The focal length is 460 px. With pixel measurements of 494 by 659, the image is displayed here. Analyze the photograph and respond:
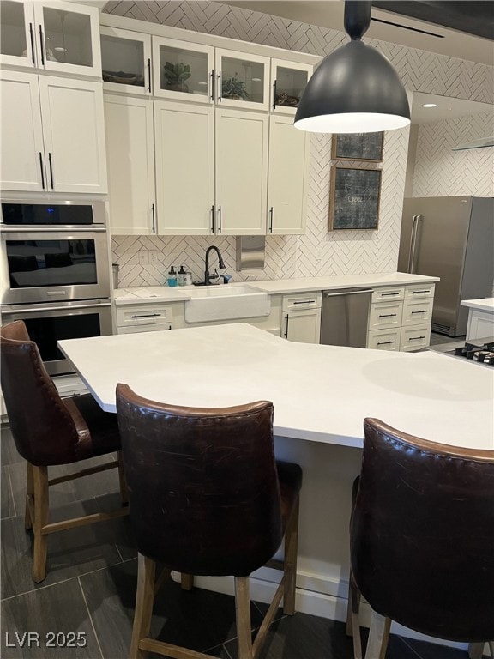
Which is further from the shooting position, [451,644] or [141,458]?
[451,644]

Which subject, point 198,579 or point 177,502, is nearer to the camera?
point 177,502

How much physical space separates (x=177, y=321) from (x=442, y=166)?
17.5 ft

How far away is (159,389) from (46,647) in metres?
1.00

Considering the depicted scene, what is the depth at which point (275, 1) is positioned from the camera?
3877mm

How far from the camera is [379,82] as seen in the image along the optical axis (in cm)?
161

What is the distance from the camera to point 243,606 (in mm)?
1277

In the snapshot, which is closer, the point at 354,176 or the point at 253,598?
the point at 253,598

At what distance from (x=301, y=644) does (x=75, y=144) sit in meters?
3.01

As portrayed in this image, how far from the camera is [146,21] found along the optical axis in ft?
12.0

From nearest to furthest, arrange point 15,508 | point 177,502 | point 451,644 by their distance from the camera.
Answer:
point 177,502 → point 451,644 → point 15,508

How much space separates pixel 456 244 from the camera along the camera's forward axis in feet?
19.2

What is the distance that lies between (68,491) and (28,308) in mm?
1242

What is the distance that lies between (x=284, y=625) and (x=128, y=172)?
118 inches

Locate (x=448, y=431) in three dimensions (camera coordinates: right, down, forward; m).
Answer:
(0.55, 0.28, 1.26)

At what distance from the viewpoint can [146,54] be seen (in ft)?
10.8

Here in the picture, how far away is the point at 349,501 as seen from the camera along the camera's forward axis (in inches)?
64.3

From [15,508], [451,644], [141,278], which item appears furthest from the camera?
[141,278]

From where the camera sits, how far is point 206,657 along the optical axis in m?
1.36

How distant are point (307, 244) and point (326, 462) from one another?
3.44 m

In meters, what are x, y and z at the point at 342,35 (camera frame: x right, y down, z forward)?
(0.93, -2.86, 4.49)

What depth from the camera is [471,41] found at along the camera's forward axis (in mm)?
4699

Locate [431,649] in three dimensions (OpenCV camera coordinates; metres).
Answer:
(0.65, 1.12, 1.61)
